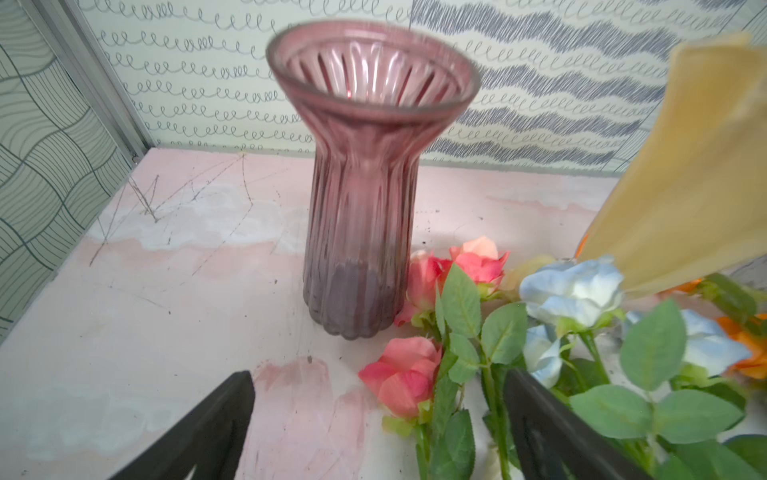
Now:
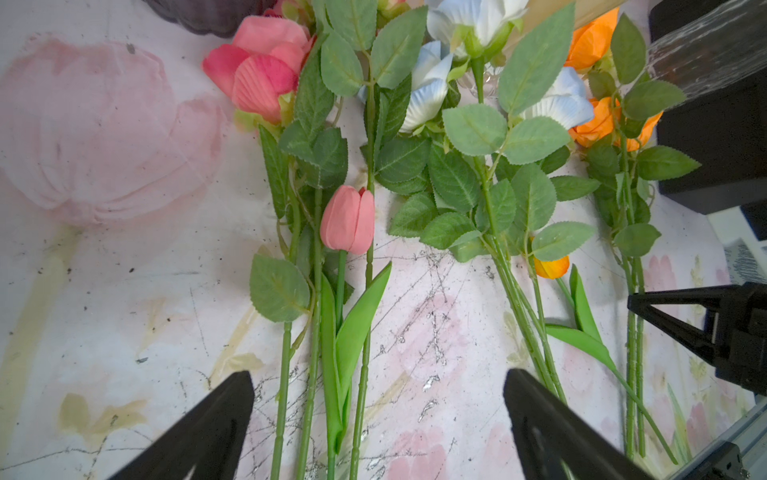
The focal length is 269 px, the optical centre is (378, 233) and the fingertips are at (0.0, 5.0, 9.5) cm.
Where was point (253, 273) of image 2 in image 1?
out of view
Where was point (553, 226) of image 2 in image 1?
out of view
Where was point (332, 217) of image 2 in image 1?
out of view
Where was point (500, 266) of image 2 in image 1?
out of view
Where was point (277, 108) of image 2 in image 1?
[415, 408]
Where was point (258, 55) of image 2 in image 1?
[402, 371]
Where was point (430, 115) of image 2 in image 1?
[549, 385]
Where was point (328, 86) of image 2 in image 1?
[453, 379]
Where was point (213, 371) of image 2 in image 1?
out of view
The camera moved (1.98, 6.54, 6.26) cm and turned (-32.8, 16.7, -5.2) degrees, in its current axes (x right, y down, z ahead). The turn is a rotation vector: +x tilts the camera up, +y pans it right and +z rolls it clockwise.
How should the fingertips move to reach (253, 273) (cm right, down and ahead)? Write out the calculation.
Match in image 1: out of view, so can't triangulate
Depth ≈ 15.5 cm
Right of the camera ≈ -7.2 cm
Down from the camera ≈ 2.1 cm
Offset = (right, down, depth) − fingertips = (-7.2, 2.1, 15.5) − (0.0, 5.0, 9.5) = (-7.2, -2.9, 6.0) cm
Between the fingers? no
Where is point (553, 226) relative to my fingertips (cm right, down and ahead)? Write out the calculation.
Match in image 1: out of view, so can't triangulate
Depth ≈ 25.5 cm
Right of the camera = (x − centre x) × depth / focal length = (553 − 378) × 25.5 / 269 = 16.6 cm
Down from the camera = (y − centre y) × depth / focal length = (226 − 233) × 25.5 / 269 = -0.7 cm
Offset = (right, down, depth) − fingertips = (16.6, -0.7, 25.5) − (0.0, 5.0, 9.5) = (16.6, -5.7, 16.0) cm
Between the fingers? no
